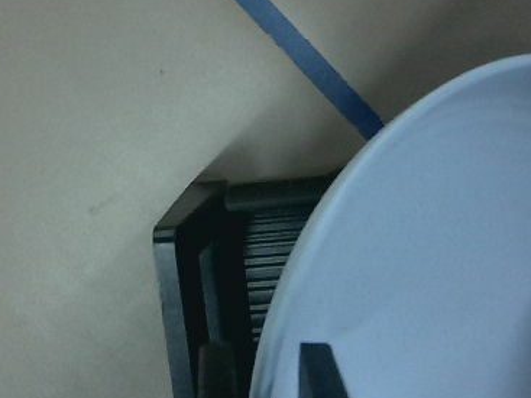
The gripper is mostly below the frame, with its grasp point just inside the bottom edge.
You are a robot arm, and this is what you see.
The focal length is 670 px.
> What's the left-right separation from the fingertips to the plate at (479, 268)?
The off-center distance of the plate at (479, 268) from the gripper centerline is 7.4 cm right.
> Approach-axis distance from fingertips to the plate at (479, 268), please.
Looking down the gripper's axis, the fingertips are behind the plate at (479, 268) by 5.9 cm.
